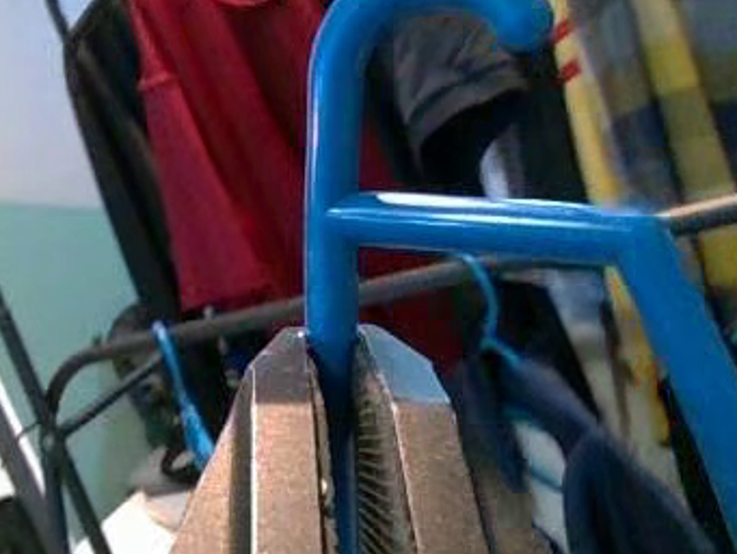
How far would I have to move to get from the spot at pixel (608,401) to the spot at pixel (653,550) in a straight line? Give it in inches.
About 6.5 in
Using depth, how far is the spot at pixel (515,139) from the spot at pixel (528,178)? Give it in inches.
About 1.2 in
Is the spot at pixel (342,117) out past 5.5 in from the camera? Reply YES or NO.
NO
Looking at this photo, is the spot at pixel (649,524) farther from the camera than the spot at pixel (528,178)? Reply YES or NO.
NO
